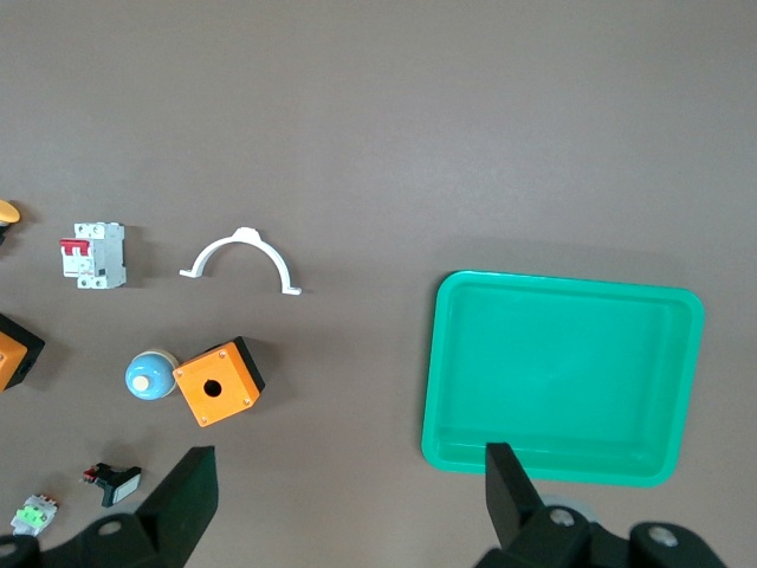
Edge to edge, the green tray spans 33.0 cm.
